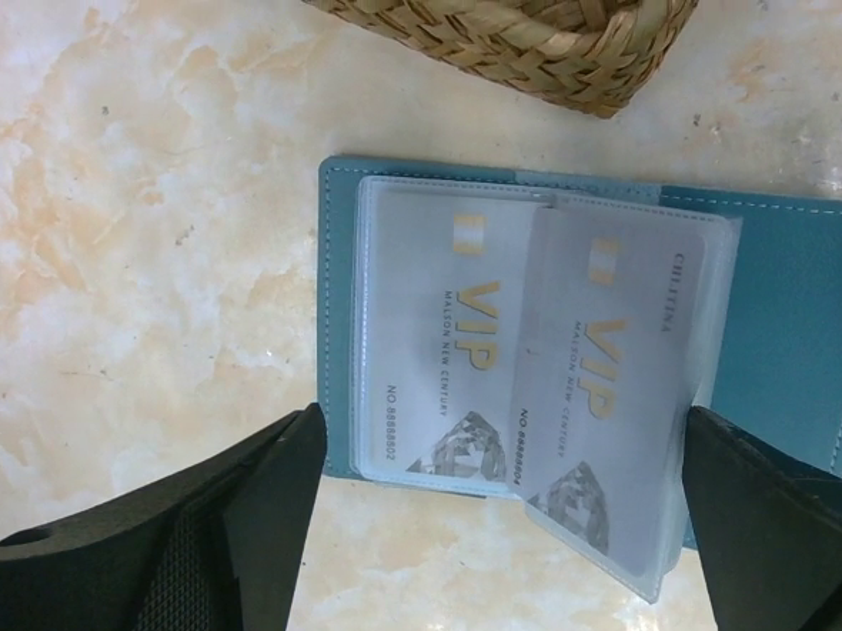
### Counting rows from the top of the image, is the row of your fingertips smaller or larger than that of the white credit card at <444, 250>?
larger

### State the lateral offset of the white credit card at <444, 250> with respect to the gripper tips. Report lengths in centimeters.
left: 1.5 centimetres

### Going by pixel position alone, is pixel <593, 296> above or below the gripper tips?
above

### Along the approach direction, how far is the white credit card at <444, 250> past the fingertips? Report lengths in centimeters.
4.6 centimetres

